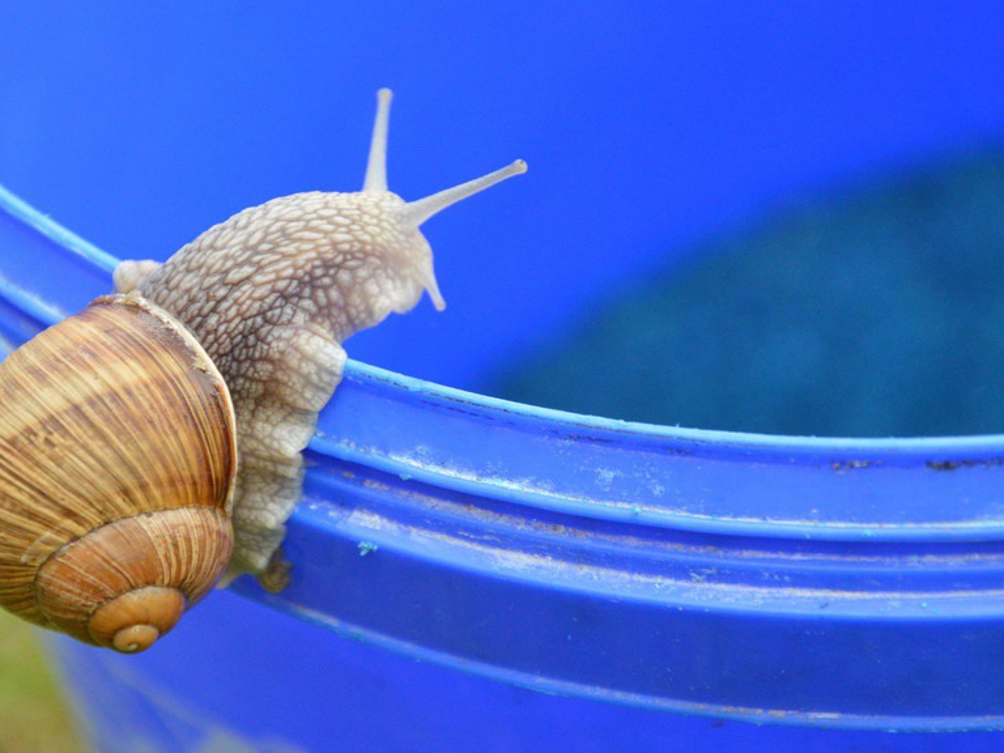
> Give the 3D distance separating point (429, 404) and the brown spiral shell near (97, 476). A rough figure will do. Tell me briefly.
Just about 4 cm.
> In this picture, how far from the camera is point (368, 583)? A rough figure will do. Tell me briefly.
About 26 cm.
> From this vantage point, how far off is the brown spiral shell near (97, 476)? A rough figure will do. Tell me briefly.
Maybe 27 cm.
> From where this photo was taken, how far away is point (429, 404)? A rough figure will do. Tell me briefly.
About 25 cm.
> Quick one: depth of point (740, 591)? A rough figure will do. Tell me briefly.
Its depth is about 24 cm.
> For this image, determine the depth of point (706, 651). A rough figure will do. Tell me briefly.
Depth: 25 cm.
